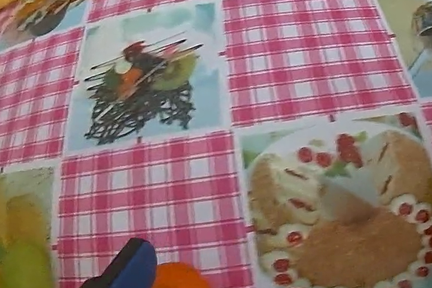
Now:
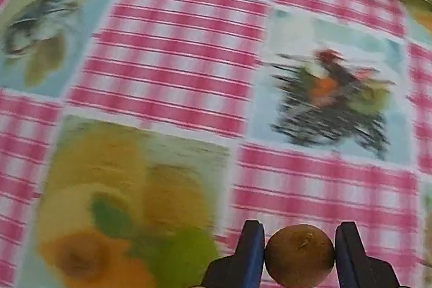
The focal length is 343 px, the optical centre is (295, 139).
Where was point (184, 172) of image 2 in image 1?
[26, 198]
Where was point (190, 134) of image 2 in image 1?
[28, 165]
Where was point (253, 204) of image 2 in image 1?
[72, 210]
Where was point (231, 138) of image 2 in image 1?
[55, 158]
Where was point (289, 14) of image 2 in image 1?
[100, 27]
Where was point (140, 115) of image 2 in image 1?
out of view
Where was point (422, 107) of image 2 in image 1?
[241, 56]
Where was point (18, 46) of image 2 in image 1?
out of view
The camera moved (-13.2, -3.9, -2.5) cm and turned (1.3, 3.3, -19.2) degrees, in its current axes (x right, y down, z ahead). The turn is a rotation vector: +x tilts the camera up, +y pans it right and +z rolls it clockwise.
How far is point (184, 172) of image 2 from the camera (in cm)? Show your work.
Match in image 1: (26, 198)
Lens distortion: too large to triangulate
Depth by eye ≈ 19.2 cm
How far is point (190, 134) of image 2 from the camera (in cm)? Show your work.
Match in image 1: (28, 165)
Lens distortion: too large to triangulate
Depth by eye ≈ 20.2 cm
